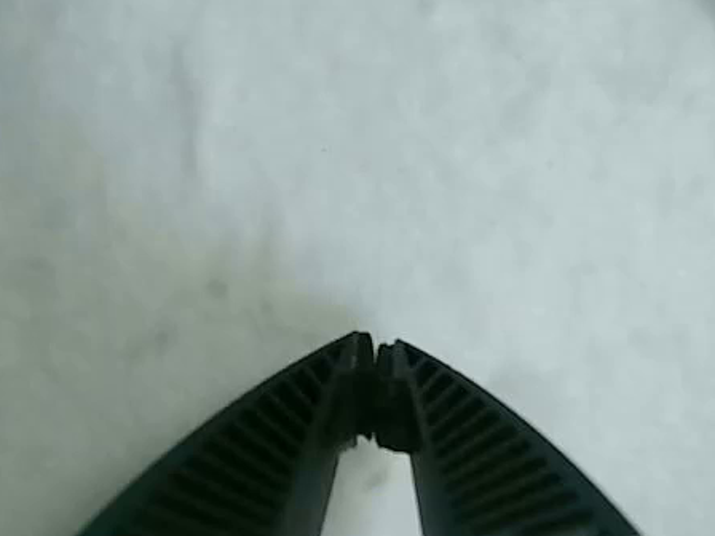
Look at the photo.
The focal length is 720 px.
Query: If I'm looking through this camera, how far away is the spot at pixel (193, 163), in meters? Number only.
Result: 0.136
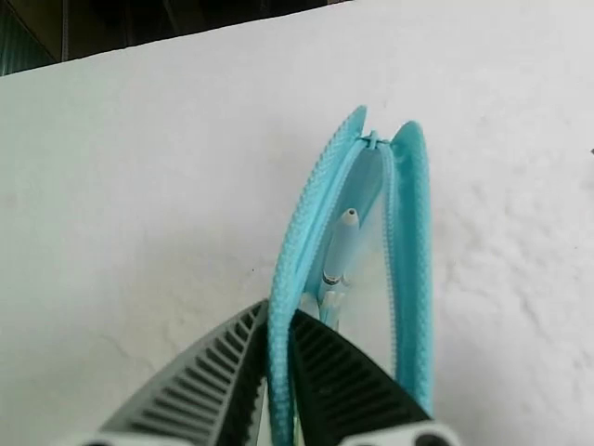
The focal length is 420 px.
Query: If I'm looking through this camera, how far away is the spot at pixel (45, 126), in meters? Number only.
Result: 0.420
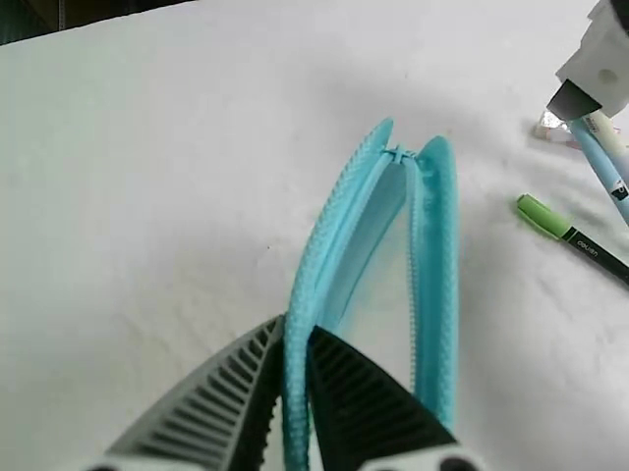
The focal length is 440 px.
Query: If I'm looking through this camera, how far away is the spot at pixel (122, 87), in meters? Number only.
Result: 0.417
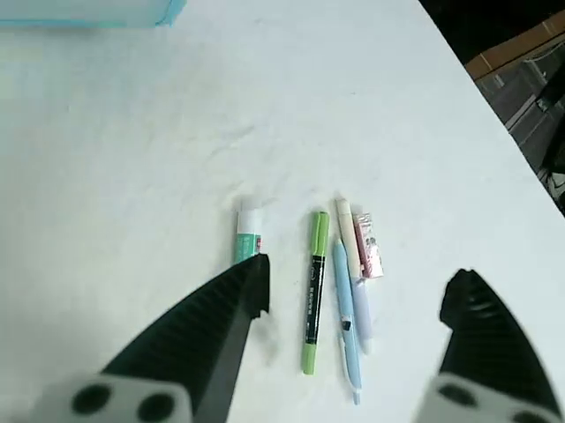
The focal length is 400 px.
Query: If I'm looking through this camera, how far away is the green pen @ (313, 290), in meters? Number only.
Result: 0.335
